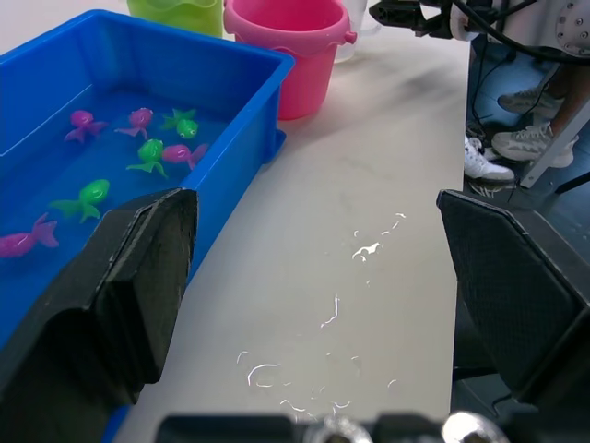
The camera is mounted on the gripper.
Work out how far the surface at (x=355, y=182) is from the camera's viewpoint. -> About 30.7 centimeters
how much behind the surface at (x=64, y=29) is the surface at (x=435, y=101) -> About 11.8 centimeters
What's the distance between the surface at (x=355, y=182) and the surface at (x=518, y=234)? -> About 24.2 centimeters
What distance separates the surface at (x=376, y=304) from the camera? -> About 23.3 centimeters
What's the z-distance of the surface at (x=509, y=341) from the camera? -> About 6.9 centimeters
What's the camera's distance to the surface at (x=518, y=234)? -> About 6.7 centimeters
